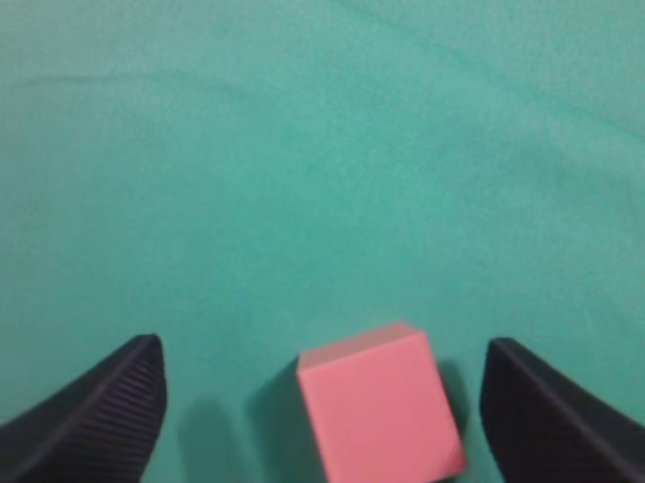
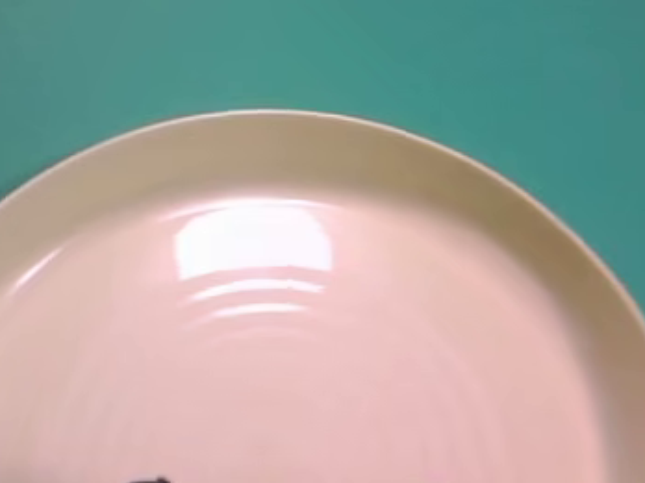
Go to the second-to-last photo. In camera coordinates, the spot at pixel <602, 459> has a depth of 0.07 m.
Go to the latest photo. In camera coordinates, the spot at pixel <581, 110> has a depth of 0.31 m.
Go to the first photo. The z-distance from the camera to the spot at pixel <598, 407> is 0.08 m.
